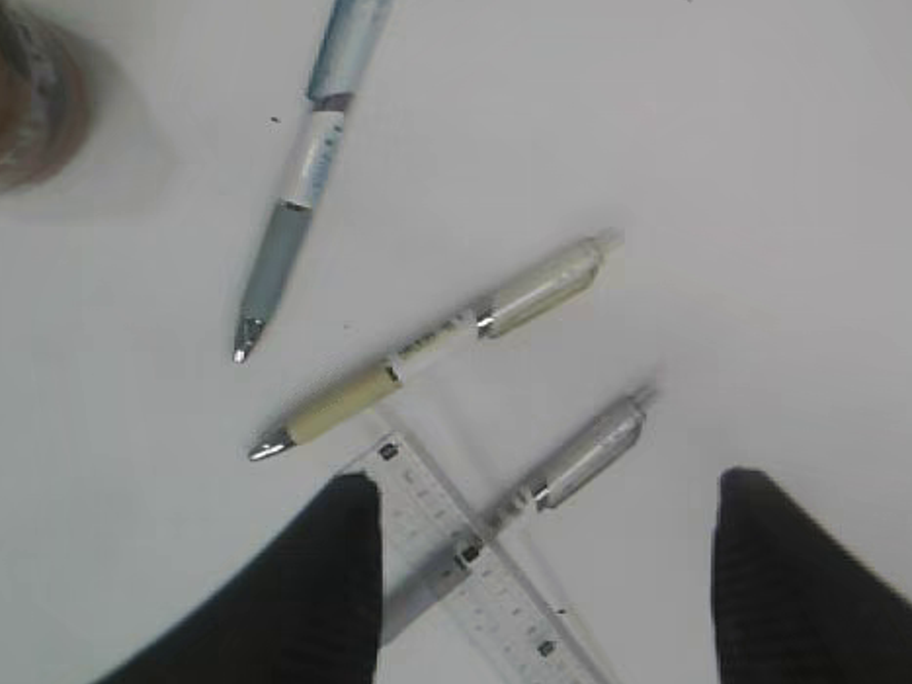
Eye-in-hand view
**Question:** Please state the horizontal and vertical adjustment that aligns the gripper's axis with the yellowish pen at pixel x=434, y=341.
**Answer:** left by 0.037 m, down by 0.062 m

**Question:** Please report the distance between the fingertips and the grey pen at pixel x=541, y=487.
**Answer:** around 0.225 m

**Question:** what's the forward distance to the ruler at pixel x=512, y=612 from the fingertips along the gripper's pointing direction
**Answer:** around 0.185 m

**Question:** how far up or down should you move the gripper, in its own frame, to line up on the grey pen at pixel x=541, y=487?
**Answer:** down by 0.116 m

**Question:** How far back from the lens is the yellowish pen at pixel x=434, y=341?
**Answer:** around 0.330 m

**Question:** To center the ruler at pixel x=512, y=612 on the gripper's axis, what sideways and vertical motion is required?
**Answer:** left by 0.011 m, down by 0.164 m

